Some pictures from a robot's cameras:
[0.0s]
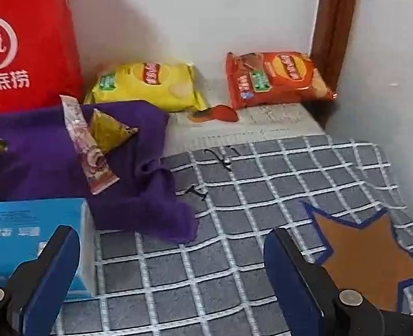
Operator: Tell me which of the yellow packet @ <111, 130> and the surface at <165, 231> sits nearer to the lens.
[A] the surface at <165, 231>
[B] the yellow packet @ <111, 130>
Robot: [A] the surface at <165, 231>
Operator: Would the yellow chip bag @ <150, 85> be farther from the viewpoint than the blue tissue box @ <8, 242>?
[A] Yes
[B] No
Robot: [A] Yes
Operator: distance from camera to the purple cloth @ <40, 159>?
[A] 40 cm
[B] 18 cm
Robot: [A] 40 cm
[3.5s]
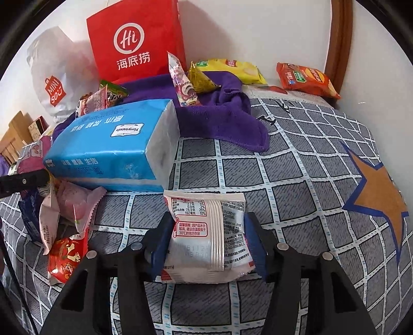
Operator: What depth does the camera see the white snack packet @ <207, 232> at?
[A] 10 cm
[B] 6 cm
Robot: [A] 10 cm
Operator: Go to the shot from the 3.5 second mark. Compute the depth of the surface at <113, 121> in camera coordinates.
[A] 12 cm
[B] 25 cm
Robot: [A] 12 cm
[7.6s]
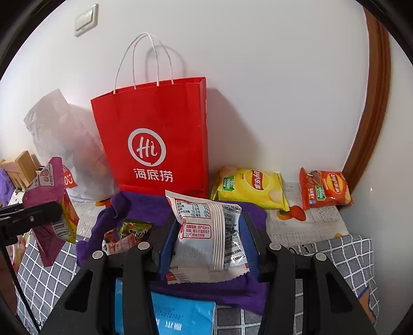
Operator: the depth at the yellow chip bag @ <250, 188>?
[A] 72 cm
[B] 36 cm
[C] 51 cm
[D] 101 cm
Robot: [B] 36 cm
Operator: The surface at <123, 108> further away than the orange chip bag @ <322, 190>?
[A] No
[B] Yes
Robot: [A] No
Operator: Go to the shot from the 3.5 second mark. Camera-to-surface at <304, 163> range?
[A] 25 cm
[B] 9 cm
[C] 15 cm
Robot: [C] 15 cm
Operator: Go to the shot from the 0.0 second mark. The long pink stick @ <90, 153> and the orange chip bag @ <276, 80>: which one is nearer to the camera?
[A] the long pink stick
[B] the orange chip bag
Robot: [A] the long pink stick
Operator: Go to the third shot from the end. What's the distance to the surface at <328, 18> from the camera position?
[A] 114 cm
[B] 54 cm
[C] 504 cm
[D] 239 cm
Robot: [B] 54 cm
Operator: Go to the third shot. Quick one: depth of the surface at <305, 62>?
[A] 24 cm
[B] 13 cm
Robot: [A] 24 cm
